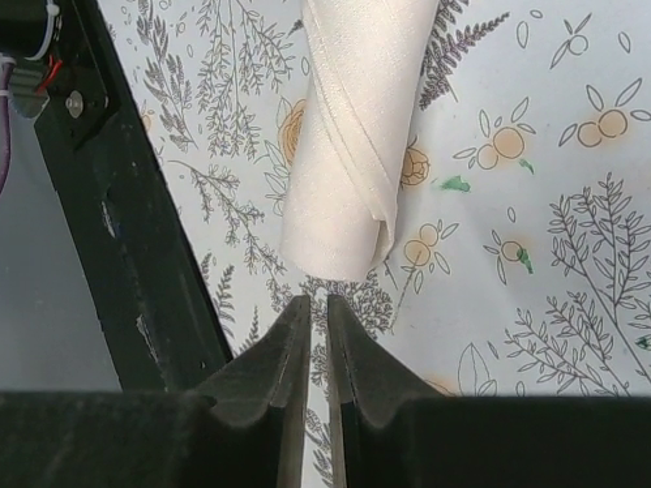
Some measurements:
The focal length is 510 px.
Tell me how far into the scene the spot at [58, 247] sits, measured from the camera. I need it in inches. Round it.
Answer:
17in
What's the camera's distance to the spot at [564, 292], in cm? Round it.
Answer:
20cm
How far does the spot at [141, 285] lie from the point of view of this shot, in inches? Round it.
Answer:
14in
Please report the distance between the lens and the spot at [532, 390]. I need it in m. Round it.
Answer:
0.21m
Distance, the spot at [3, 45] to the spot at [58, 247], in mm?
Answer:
159mm
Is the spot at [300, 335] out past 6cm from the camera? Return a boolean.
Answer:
True
